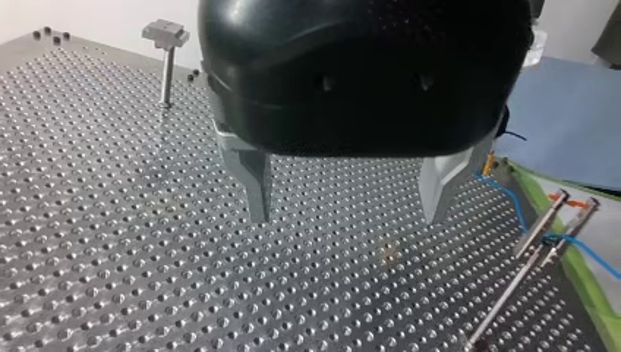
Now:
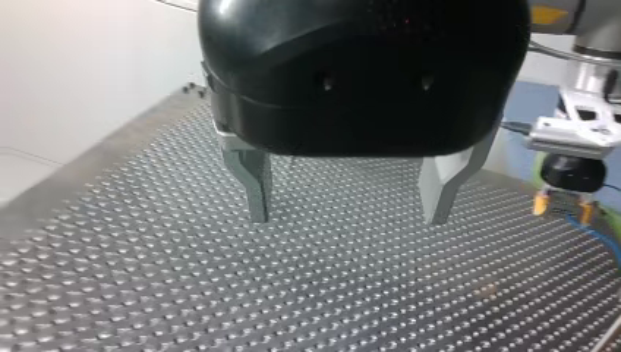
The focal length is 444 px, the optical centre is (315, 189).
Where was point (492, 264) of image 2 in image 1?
[389, 226]
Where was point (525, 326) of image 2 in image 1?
[418, 293]
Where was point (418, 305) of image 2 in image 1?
[294, 278]
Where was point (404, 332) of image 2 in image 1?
[271, 311]
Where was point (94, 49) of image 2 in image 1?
out of view
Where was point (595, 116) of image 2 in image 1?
hidden
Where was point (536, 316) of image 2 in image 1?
[433, 281]
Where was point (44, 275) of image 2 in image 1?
out of view
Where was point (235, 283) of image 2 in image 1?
[40, 264]
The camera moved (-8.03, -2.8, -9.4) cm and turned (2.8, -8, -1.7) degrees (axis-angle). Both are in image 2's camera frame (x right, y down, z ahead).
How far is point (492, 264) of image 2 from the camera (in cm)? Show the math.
Match in image 1: (389, 226)
Lens distortion: small
With the camera's turn undone = (389, 226) rotated by (-2.8, 8, 1.7) degrees = (454, 253)
Parallax in x = 454 - 492 = -38 px
Pixels from centre = 454 - 315 = 139 px
Depth = (focal length * move right - pixels from centre * move ahead) / parallax = (444 * (-8.03) - 139 * (-9.4)) / (-38) = (-3565.32 - (-1306.6)) / (-38) = -2258.72 / (-38) = 59.4 cm
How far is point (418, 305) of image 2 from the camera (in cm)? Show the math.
Match in image 1: (294, 278)
Lens distortion: small
With the camera's turn undone = (294, 278) rotated by (-2.8, 8, 1.7) degrees = (353, 301)
Parallax in x = 353 - 418 = -65 px
Pixels from centre = 353 - 315 = 38 px
Depth = (focal length * move right - pixels from centre * move ahead) / parallax = (444 * (-8.03) - 38 * (-9.4)) / (-65) = (-3565.32 - (-357.2)) / (-65) = -3208.12 / (-65) = 49.4 cm
